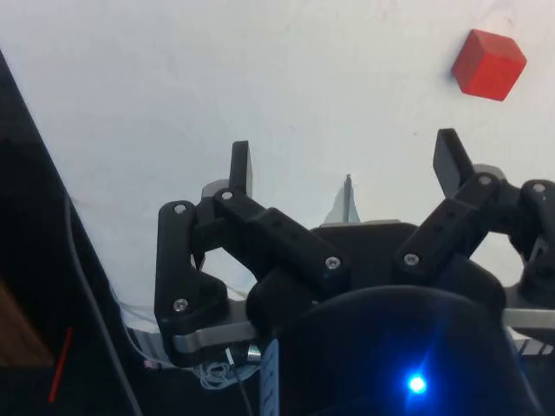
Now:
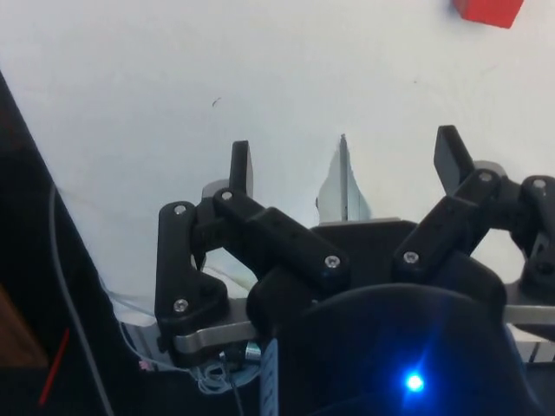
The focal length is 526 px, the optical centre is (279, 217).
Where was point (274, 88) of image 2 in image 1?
[288, 137]
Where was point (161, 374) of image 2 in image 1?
[165, 372]
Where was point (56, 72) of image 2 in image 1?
[86, 120]
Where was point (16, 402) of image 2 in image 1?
[26, 400]
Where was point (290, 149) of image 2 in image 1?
[300, 186]
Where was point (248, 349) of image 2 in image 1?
[250, 353]
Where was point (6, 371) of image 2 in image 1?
[13, 370]
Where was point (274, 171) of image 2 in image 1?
[283, 203]
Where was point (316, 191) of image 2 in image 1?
[321, 220]
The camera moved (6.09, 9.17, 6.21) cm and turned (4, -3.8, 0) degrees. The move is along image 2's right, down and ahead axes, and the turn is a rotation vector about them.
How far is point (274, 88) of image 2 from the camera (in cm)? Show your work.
Match in image 1: (288, 137)
Lens distortion: small
With the camera's turn undone = (288, 137) rotated by (-4, 3.8, 0) degrees = (323, 174)
Parallax in y = 174 - 88 = 86 px
Pixels from centre = 174 - 217 = -43 px
Depth = (focal length * move down - pixels from centre * move ahead) / parallax = (526 * 9.17 - (-43) * 6.21) / 86 = (4823.42 - (-267.03)) / 86 = 5090.45 / 86 = 59.2 cm
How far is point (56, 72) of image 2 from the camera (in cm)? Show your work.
Match in image 1: (86, 120)
Lens distortion: small
With the camera's turn undone = (86, 120) rotated by (-4, 3.8, 0) degrees = (126, 159)
Parallax in y = 159 - 72 = 87 px
Pixels from centre = 159 - 217 = -58 px
Depth = (focal length * move down - pixels from centre * move ahead) / parallax = (526 * 9.17 - (-58) * 6.21) / 87 = (4823.42 - (-360.18)) / 87 = 5183.6 / 87 = 59.6 cm
